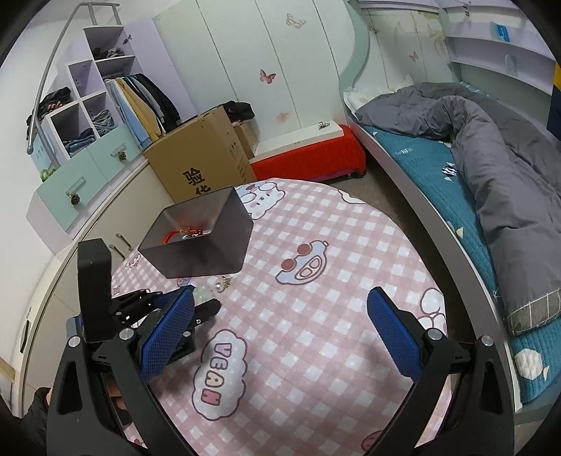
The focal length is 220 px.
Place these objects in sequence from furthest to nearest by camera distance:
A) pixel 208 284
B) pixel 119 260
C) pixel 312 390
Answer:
pixel 119 260 → pixel 208 284 → pixel 312 390

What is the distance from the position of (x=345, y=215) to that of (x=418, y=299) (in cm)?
13.9

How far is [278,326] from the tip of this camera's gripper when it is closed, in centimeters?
7.9

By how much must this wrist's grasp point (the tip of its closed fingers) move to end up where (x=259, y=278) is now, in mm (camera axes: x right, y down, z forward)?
(-23, 19, 108)

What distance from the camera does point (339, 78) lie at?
128.2cm

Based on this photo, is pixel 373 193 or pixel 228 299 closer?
pixel 228 299

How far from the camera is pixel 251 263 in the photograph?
0.26 meters

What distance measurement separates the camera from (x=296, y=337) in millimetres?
173

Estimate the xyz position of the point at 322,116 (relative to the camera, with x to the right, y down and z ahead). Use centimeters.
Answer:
(33.4, -86.4, 150.2)

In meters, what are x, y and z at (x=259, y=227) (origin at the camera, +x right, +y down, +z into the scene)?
(-0.029, -0.001, 0.304)

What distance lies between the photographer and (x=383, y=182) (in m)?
1.37

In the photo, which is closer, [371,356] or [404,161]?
[371,356]

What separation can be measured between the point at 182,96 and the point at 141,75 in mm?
397

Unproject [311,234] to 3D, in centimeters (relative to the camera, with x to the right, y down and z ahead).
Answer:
(3.8, 0.8, 25.9)

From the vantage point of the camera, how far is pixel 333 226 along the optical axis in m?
0.26

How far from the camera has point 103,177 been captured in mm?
800

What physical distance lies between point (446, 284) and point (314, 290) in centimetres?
88.1

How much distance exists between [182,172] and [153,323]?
3.766 ft

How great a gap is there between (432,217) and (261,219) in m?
0.62

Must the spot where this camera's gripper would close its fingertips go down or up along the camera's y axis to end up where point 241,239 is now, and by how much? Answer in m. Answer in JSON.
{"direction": "up", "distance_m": 0.023}

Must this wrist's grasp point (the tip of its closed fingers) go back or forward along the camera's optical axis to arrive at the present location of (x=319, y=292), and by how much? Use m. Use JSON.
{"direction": "forward", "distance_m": 0.070}

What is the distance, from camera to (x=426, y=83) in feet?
3.14

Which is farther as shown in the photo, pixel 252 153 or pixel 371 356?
pixel 252 153

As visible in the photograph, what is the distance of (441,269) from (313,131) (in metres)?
1.20

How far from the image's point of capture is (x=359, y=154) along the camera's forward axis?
134.9cm

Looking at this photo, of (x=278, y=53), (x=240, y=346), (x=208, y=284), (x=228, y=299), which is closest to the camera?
(x=240, y=346)

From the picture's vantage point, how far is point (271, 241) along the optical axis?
0.27 metres
